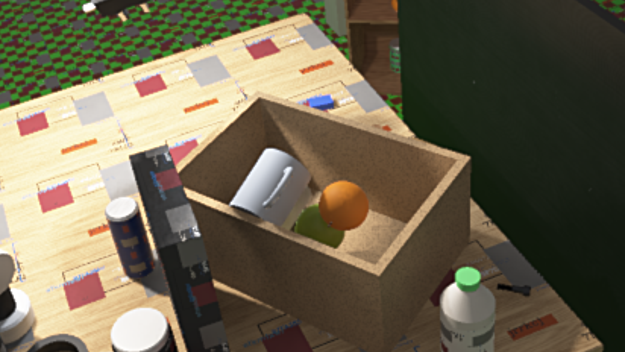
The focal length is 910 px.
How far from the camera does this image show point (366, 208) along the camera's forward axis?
4.275 feet

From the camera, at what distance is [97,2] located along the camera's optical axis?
1.345 meters

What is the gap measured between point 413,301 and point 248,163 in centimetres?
38.4

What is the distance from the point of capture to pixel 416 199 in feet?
4.675

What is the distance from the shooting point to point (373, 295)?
3.943ft

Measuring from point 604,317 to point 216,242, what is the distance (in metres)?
0.786

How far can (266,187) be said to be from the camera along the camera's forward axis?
1.278 m

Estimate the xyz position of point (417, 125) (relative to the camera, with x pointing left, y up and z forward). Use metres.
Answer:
(-0.255, 0.124, 2.242)

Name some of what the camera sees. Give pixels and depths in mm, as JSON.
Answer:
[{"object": "mug", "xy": [272, 187], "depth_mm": 1279}]

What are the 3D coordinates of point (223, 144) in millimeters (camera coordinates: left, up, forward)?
(141, 49, 1443)

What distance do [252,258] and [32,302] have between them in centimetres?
37.8

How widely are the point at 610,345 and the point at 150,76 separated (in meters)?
1.029

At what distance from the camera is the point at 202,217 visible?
1.329 m

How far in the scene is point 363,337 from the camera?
4.194ft

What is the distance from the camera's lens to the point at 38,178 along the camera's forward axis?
5.429ft
